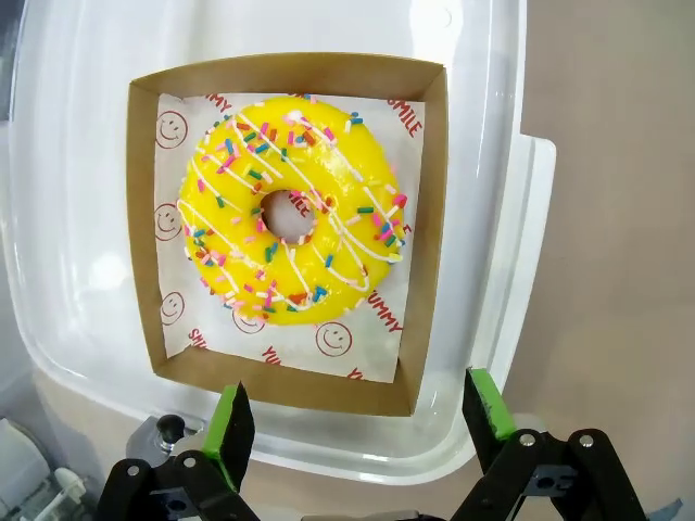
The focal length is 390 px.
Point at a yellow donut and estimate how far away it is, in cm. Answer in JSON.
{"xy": [300, 145], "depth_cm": 13.1}
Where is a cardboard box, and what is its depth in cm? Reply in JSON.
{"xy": [317, 73], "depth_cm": 13.7}
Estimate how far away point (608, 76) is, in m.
0.14
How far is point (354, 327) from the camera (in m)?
0.18
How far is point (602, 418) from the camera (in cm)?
18.8
